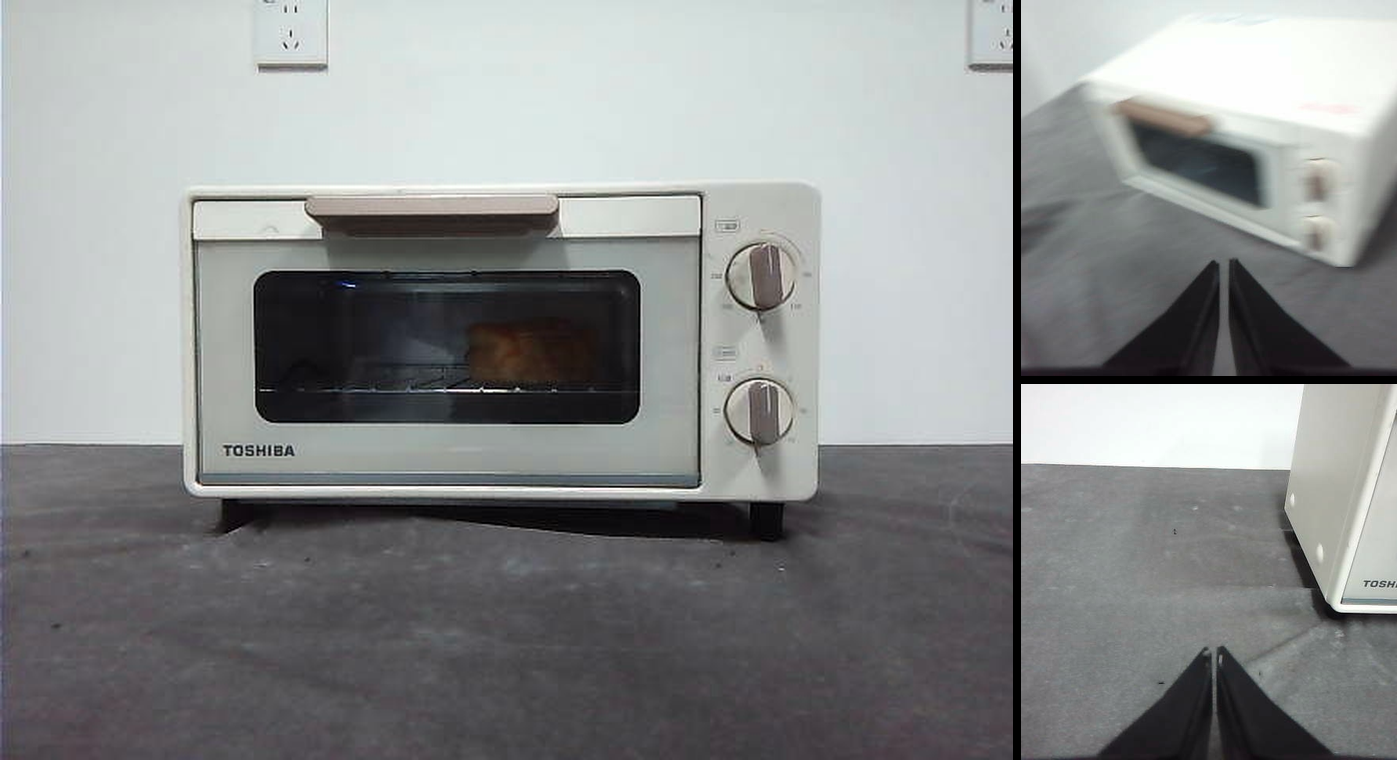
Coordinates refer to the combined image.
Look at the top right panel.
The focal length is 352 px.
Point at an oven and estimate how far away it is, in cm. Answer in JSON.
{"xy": [1271, 132], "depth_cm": 31.2}
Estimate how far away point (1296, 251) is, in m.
0.44
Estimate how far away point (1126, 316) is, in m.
0.42
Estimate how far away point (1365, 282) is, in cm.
39.1
